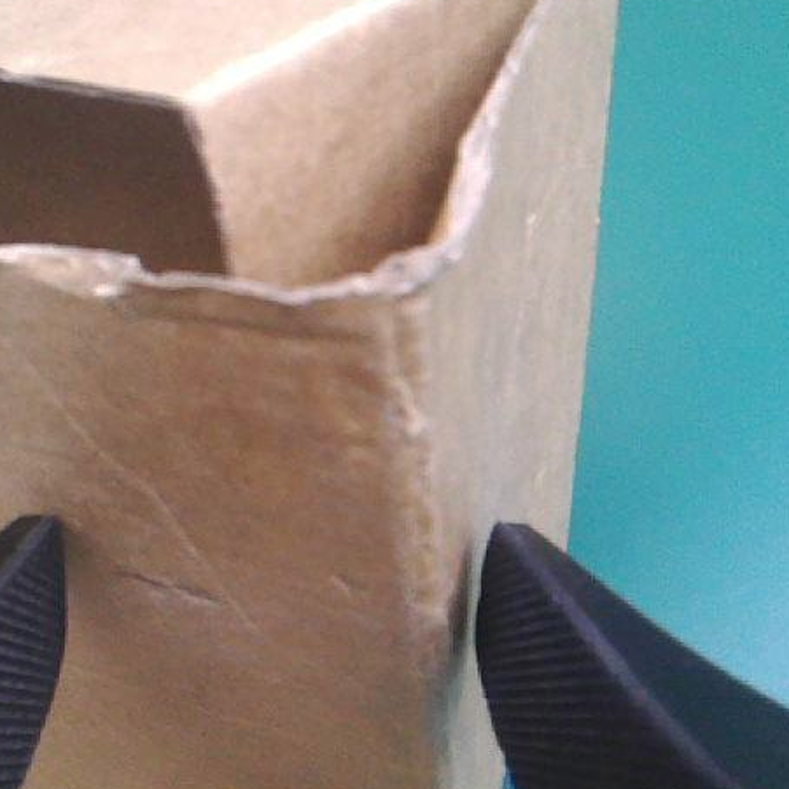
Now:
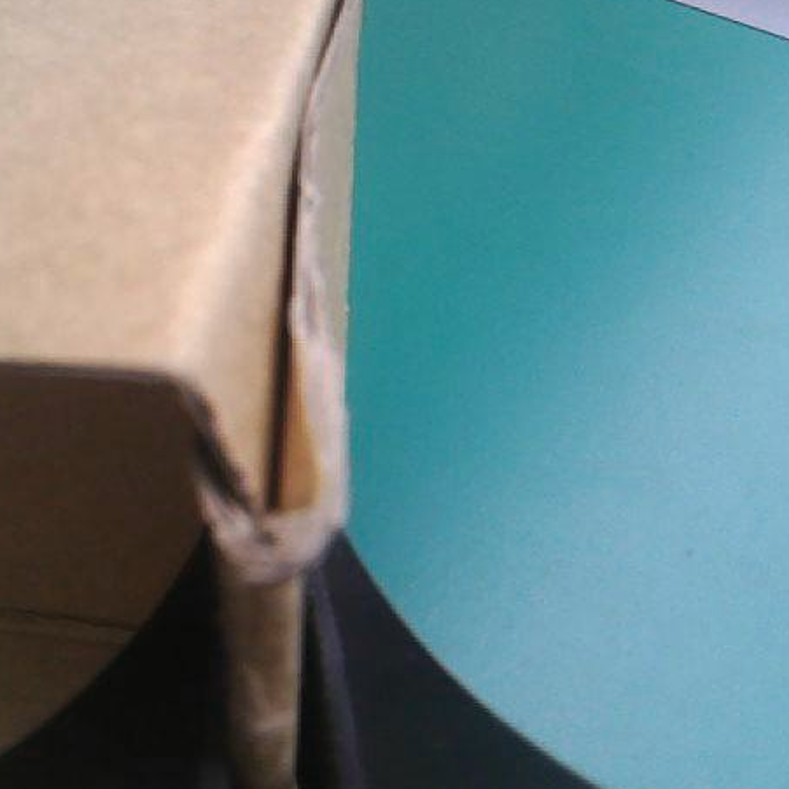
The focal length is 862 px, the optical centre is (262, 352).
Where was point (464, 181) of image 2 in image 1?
out of view
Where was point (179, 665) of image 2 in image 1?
on the gripper
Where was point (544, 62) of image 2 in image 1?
out of view
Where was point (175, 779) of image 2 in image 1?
on the gripper
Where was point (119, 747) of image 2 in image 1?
on the gripper
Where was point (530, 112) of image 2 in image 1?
out of view
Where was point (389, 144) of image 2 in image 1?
[727, 62]
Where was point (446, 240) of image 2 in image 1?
[776, 163]
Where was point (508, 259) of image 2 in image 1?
out of view
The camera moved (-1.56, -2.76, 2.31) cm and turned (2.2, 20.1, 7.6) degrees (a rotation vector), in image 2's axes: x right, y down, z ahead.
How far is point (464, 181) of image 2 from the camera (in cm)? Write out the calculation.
Same point in image 1: out of view, so can't triangulate
Depth by eye ~ 35.1 cm
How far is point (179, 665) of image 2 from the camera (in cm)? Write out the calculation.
Same point in image 1: it moves with the camera, so can't triangulate
Depth by eye ~ 8.1 cm
